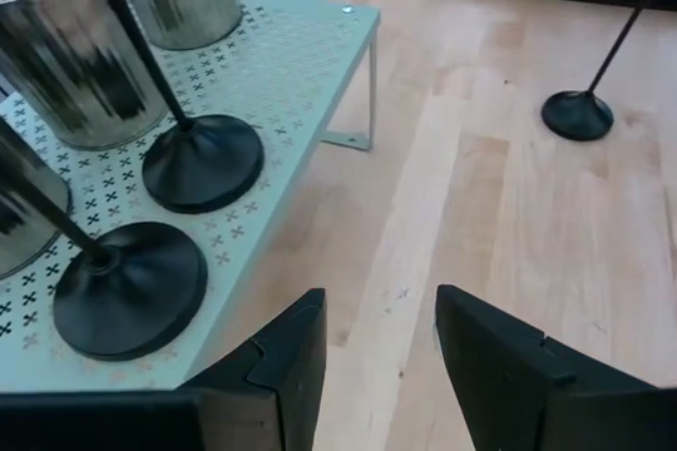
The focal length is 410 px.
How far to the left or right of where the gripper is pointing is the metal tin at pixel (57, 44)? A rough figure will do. 15 centimetres to the left or so.
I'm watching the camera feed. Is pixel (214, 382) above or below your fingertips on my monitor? In the 2D image, pixel (214, 382) is below the fingertips.
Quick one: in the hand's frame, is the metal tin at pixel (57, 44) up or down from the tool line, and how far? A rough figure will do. It's 7 centimetres up.
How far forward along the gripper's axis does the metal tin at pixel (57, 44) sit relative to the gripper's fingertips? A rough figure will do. Still 11 centimetres.
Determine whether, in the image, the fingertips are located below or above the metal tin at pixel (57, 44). In the image, the fingertips are below the metal tin at pixel (57, 44).
